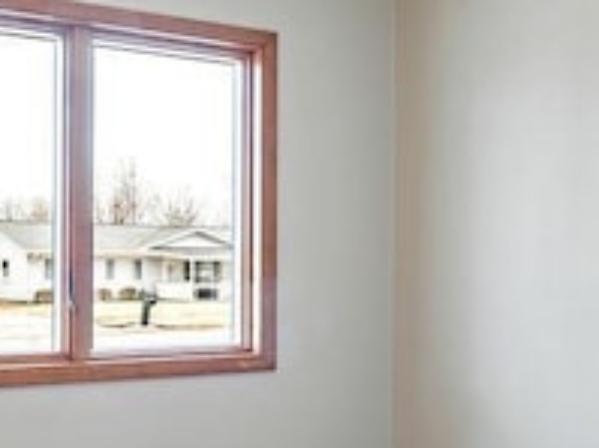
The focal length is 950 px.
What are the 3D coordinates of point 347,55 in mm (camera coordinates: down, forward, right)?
(-713, 4202, 180)

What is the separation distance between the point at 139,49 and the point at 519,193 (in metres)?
1.57

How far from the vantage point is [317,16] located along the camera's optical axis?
13.5ft

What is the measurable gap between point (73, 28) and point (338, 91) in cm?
122

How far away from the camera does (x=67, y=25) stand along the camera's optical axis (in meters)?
3.44

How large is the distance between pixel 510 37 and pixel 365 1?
27.2 inches

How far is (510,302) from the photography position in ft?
12.7

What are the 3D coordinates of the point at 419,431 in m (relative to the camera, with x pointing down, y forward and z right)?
(0.90, 4.17, 0.50)

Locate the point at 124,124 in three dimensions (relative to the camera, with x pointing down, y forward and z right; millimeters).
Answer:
(-384, 3653, -688)

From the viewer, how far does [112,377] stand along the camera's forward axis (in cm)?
342

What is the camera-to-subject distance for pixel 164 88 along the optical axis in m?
3.79

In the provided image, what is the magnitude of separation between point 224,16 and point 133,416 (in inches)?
63.2

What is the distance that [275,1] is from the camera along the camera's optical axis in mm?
3970

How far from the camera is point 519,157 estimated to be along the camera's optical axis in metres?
3.86

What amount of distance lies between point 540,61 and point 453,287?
0.95 meters

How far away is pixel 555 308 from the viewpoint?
372 cm

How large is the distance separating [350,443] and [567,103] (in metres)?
1.63

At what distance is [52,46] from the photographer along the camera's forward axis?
3.46m
